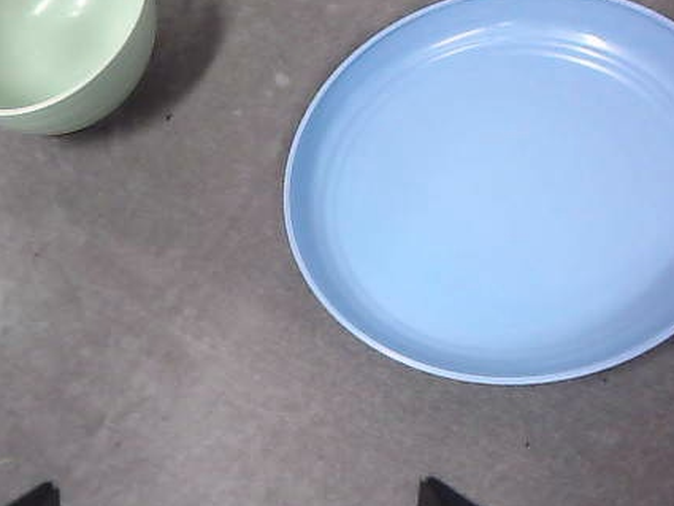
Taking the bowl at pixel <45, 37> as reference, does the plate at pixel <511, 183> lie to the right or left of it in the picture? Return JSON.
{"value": "right"}
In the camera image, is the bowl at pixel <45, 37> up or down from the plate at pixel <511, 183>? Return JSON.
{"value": "up"}
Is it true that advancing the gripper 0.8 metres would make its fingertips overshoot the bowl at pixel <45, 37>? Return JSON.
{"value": true}
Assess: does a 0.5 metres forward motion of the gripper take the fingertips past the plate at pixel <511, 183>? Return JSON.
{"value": true}
